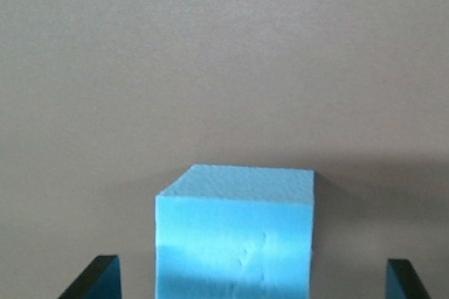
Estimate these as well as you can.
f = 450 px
**Q: fingertip offset to the blue block at <233, 223> in gripper frame? Give it in centimeters.**
0.8 centimetres left / 1.7 centimetres up / 0.1 centimetres back.

